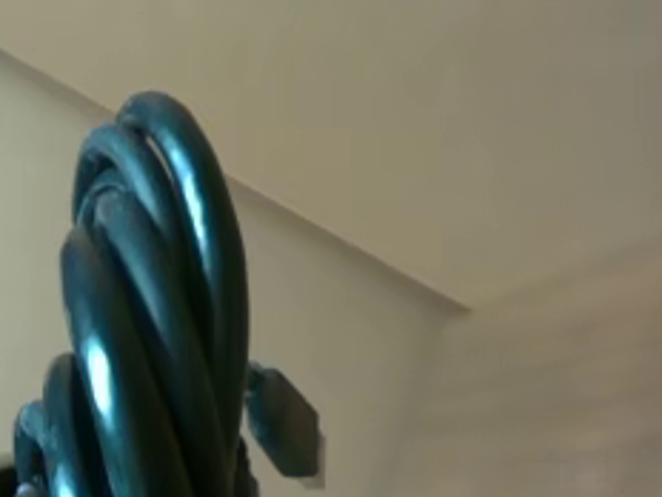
Comparing the point at (92, 284) and the point at (69, 141), the more distant object is the point at (69, 141).
As far as I can tell, the point at (626, 495) is 714 millimeters from the camera.
The nearer to the camera, of the point at (466, 18) and the point at (654, 232), is the point at (466, 18).
The point at (546, 469) has a depth from the camera of 825 millimeters.
From the point at (546, 469) to the point at (626, 495) it is 116 millimeters.
Looking through the camera, the point at (637, 418) is about 746 millimeters away.
Taking depth into account, the point at (92, 284) and the point at (637, 418) are 718 millimeters apart.
The straight-line distance between the point at (654, 232) and the point at (466, 18) is 268 millimeters.
